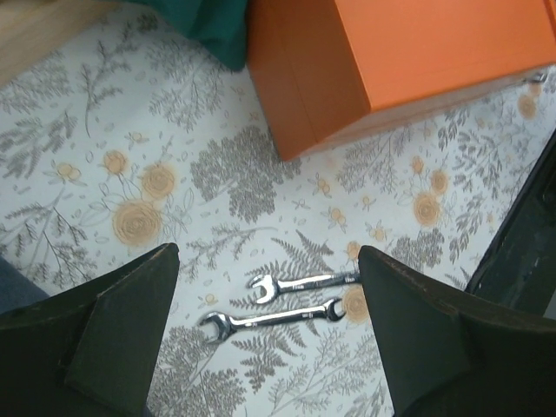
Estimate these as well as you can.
**Question:** Which has the larger depth value, the spot at x=25, y=287 or the spot at x=464, y=181?
**Answer:** the spot at x=464, y=181

**Question:** Which has the larger depth value, the spot at x=37, y=134 or the spot at x=366, y=314?
**Answer:** the spot at x=366, y=314

**Question:** Which has the larger depth value, the spot at x=187, y=260 or the spot at x=92, y=387?
**Answer:** the spot at x=187, y=260

**Question:** Guess how far the spot at x=323, y=355 is from the lens.
**Answer:** 345 millimeters

**Question:** Kindly provide the distance between the spot at x=37, y=134 and the spot at x=366, y=314.
**Answer:** 352 millimeters

**Question:** What is the distance between the spot at x=92, y=387 and the spot at x=25, y=287, measured point to point?
**Answer:** 226 millimeters

